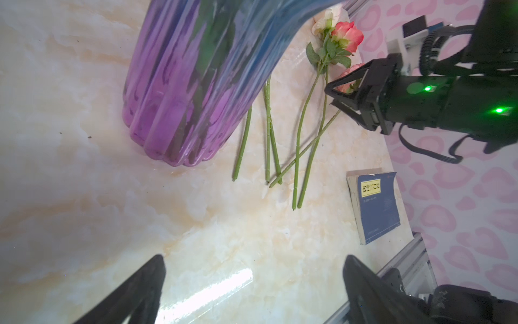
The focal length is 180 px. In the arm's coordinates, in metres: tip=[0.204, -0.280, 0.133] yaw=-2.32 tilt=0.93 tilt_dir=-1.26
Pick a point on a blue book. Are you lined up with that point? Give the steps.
Blue book: pixel (371, 188)
Where the gripper would land, going straight down: (185, 246)
Offset right in the image ≈ 0.385 m
Offset up in the image ≈ 0.089 m
Image right, in the arm's axes = (cos(yaw), sin(yaw)) = (cos(-2.32), sin(-2.32)) = (-0.681, -0.732)
Image up, in the arm's axes = (-sin(yaw), cos(yaw)) = (0.732, -0.681)
Move = offset right · image right + offset up · image up = 0.385 · (-0.681, -0.732) + 0.089 · (0.732, -0.681) = (-0.197, -0.342) m
Target = tip + move = (0.204, -0.280) + (-0.197, -0.342) = (0.007, -0.622) m
Distance to move = √((-0.197)² + (-0.342)²) = 0.395 m
Lined up (within 0.02 m)? 0.395 ≥ 0.02, so no
